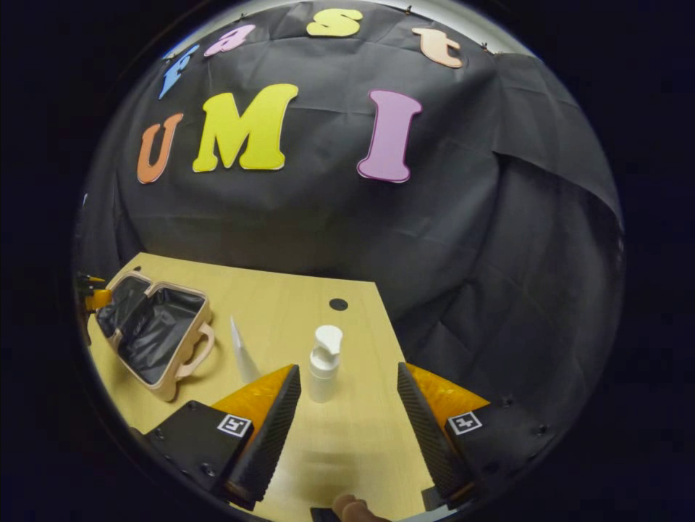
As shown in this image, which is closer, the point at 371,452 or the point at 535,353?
the point at 371,452

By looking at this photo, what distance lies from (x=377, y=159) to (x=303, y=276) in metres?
0.493

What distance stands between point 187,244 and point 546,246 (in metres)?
1.228

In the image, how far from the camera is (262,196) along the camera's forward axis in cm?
67.6

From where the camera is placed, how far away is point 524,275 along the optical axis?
660 mm

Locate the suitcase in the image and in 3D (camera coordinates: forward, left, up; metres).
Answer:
(157,330), at (0.421, 0.473, -0.181)

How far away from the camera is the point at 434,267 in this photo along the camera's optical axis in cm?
86.5

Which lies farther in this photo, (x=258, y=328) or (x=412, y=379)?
(x=258, y=328)

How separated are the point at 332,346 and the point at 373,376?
0.257 metres

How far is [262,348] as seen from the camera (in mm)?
484

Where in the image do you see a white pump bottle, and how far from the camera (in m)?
(324,363), 0.315 m

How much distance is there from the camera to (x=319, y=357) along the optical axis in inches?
12.48

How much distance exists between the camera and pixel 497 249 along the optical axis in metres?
0.774

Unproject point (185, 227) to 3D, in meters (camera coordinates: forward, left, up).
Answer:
(0.684, 0.561, 0.149)

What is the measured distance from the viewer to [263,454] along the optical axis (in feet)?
0.182

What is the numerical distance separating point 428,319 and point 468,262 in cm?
34.1

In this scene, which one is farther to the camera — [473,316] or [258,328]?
[473,316]

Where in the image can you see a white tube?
(242, 351)

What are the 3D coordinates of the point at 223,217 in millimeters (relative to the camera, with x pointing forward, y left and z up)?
(688, 399, 168)

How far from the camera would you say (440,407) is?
83 millimetres
